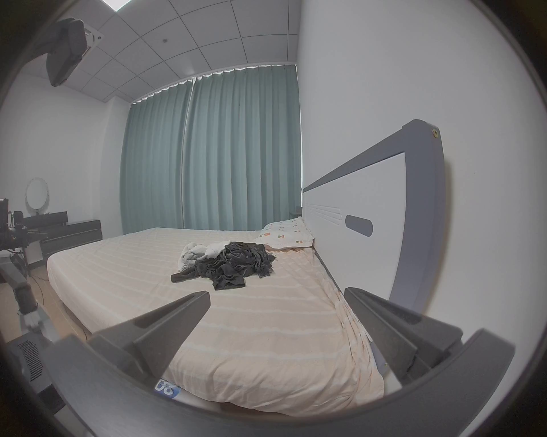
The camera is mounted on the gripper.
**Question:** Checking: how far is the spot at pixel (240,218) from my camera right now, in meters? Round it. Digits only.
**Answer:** 1.99

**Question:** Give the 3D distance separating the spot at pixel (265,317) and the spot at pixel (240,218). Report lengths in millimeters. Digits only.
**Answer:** 1680

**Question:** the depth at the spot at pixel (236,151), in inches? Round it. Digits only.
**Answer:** 74

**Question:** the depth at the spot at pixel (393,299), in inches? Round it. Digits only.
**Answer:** 8

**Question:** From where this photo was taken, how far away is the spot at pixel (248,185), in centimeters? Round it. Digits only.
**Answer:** 193

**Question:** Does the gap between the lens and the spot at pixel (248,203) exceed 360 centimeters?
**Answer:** no

